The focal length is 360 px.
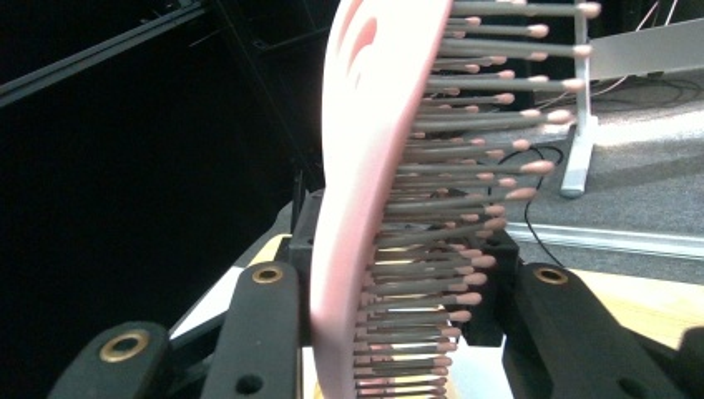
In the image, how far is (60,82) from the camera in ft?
2.86

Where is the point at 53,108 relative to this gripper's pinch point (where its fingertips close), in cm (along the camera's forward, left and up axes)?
(75.5, 72.8, 22.5)

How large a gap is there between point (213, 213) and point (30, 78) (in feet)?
1.95

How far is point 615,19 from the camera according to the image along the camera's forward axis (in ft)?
4.22

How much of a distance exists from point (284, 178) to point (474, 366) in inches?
50.35

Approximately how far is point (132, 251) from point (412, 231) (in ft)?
3.86

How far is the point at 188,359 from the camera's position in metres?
0.06

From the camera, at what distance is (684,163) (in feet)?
3.94

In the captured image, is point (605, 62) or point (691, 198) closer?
point (691, 198)

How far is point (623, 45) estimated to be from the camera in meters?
1.24

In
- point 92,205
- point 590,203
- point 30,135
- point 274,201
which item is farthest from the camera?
point 274,201

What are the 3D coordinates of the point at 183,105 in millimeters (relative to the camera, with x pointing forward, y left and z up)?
(1123, 523, 291)

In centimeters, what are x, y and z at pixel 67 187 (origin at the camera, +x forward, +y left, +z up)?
(90.2, 71.5, 3.0)

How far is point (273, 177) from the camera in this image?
145.7cm

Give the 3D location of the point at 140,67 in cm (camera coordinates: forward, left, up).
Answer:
(101.5, 59.6, 37.2)

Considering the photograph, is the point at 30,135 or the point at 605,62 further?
the point at 605,62

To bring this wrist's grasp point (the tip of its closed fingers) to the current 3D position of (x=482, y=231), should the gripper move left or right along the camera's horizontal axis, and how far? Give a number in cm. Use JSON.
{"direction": "right", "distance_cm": 1.8}

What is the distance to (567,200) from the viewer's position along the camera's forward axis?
1.27 metres

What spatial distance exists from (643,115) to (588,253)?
778 mm

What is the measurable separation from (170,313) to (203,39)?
888mm

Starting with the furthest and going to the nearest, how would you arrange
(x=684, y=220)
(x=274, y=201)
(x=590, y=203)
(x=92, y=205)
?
(x=274, y=201) > (x=590, y=203) > (x=684, y=220) > (x=92, y=205)

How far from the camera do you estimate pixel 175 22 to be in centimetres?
107.7

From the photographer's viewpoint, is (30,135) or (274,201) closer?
(30,135)

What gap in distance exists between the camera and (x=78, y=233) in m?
0.93

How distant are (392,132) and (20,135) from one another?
1.09 m

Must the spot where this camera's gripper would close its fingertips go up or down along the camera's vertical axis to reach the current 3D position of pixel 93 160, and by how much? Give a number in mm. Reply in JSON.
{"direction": "up", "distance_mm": 108}

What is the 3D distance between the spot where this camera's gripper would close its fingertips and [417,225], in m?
0.04
